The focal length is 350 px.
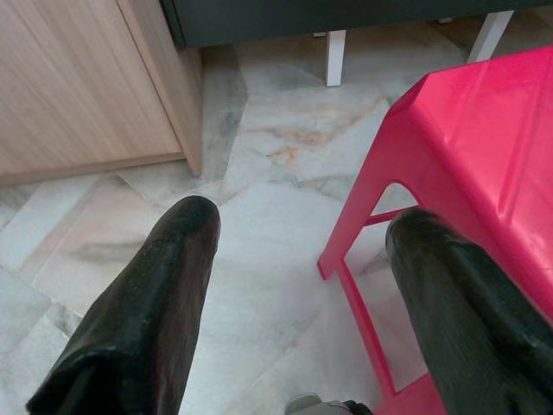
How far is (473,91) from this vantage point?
0.940 ft

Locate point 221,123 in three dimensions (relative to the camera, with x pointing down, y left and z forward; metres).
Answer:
(-0.229, 0.146, 0.910)

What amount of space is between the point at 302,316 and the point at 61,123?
1.891 ft

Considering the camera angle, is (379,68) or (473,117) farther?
(379,68)

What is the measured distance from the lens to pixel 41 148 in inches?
27.50

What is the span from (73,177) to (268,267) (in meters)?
0.54

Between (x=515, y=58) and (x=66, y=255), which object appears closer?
(x=515, y=58)

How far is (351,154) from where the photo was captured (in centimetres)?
83.4

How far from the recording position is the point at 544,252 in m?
0.21

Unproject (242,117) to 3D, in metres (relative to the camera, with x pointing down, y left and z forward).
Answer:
(-0.247, 0.092, 0.917)

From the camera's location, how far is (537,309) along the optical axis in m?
0.06

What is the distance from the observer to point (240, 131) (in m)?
0.89

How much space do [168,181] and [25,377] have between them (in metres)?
0.46

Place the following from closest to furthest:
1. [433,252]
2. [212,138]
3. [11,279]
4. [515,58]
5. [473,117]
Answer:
[433,252], [473,117], [515,58], [11,279], [212,138]

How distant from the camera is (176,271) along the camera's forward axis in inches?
2.62

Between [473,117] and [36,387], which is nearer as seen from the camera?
[473,117]

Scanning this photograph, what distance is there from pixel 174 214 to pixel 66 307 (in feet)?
2.40

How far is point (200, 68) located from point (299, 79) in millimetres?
279

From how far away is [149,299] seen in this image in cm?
5.9

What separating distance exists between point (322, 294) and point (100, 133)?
53.4cm

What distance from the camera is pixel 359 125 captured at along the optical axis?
879mm

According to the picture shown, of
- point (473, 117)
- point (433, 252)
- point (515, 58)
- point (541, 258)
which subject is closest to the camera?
point (433, 252)

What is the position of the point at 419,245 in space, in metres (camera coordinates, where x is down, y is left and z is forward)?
(0.008, -0.034, 0.083)
